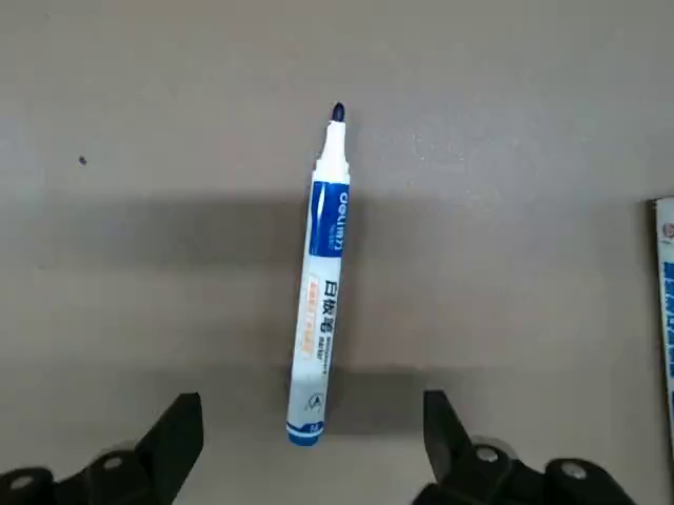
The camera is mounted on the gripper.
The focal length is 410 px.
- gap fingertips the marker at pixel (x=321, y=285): 43 mm
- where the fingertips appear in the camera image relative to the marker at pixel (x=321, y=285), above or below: below
